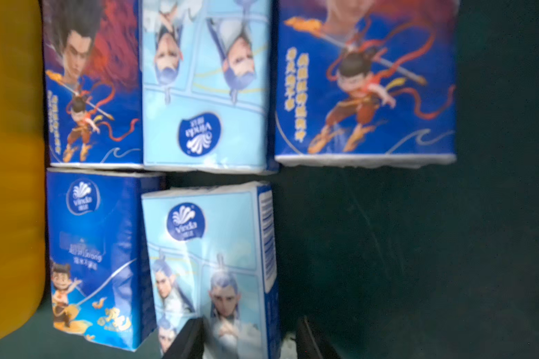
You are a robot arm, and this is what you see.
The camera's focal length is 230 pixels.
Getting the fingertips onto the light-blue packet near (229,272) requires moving 0.2 inches to the left, 1.1 inches up and 0.1 inches forward.
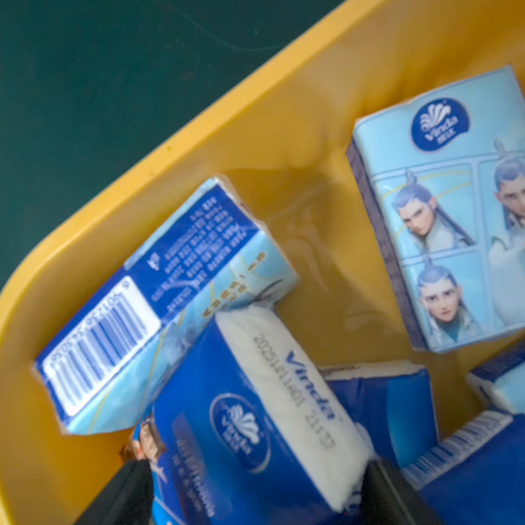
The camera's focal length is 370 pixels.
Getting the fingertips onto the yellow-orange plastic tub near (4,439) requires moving 2.5 inches to the left, 0.3 inches up and 0.3 inches forward.
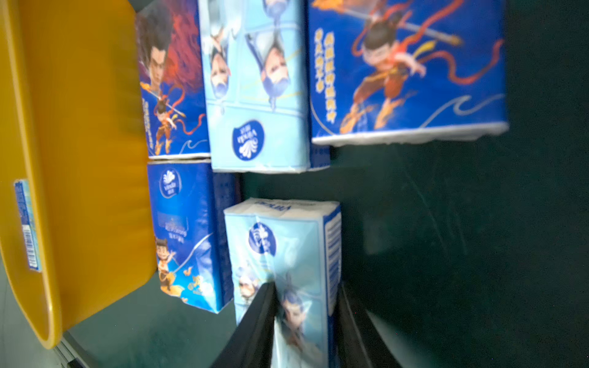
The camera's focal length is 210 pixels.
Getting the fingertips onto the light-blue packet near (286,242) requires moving 0.2 inches to the left, 1.2 inches up and 0.1 inches forward.
